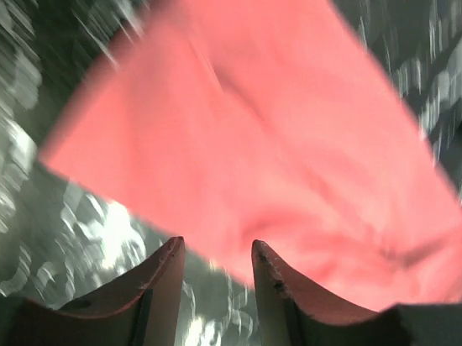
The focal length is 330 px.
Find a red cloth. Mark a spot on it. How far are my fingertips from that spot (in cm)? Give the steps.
Where the fingertips would meet: at (217, 247), depth ≈ 14.9 cm
Red cloth: at (246, 123), depth ≈ 25.8 cm
Forward = object depth − fingertip depth = 25.8 − 14.9 = 10.9 cm
Right of the fingertips ≈ 2.1 cm
Down from the fingertips ≈ -8.3 cm
Straight-line distance = √(forward² + right² + down²) = √(10.9² + 2.1² + (-8.3)²) = 13.9 cm
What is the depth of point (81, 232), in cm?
25.1
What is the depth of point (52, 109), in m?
0.211
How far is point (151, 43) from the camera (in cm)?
21.6
